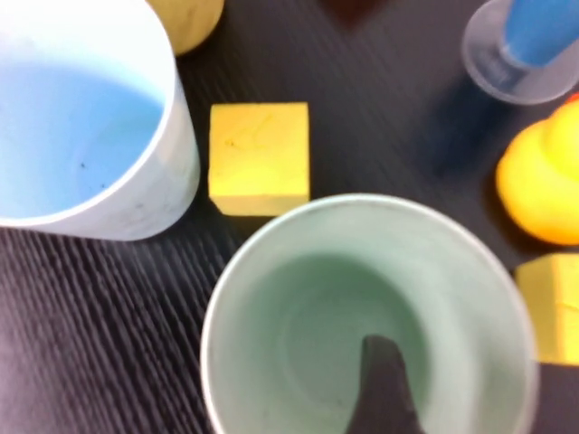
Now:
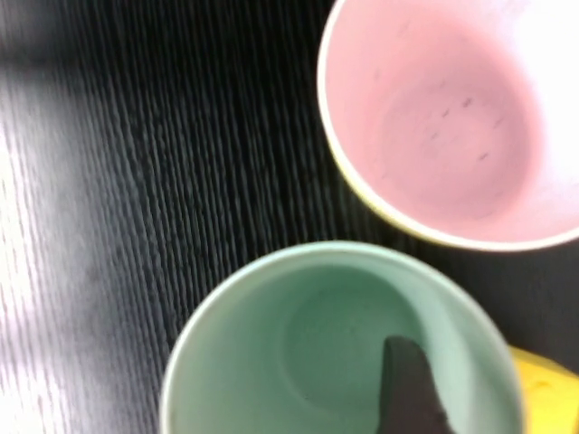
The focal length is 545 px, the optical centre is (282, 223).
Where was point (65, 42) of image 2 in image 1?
out of view
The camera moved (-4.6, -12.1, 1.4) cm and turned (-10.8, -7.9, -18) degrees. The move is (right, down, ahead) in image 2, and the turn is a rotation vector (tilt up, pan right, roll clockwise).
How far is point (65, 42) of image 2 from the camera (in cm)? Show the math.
Same point in image 1: out of view, so can't triangulate
Estimated depth ~ 24.6 cm
